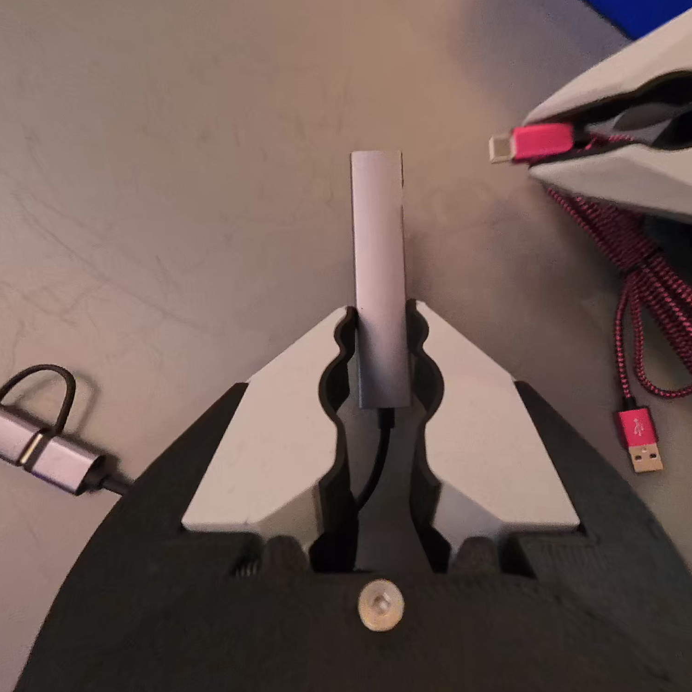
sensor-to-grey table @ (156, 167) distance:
198 millimeters
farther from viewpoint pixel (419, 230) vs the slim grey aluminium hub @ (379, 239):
Pixel (419, 230)
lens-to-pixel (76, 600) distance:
57 millimeters
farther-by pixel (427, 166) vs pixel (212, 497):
136 millimeters
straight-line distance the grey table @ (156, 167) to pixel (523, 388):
203 millimeters
